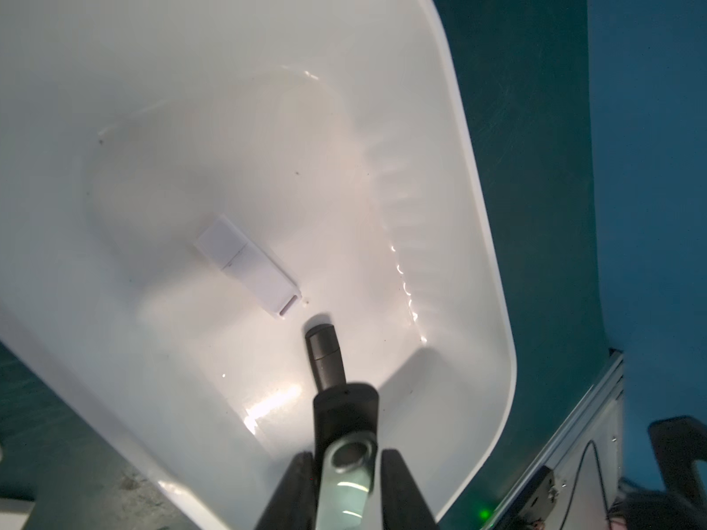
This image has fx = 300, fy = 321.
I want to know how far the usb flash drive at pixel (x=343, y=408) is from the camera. 8.1 cm
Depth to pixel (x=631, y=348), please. 40.9 cm
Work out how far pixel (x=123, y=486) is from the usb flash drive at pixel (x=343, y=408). 13.9 cm
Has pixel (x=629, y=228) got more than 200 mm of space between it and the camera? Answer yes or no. yes
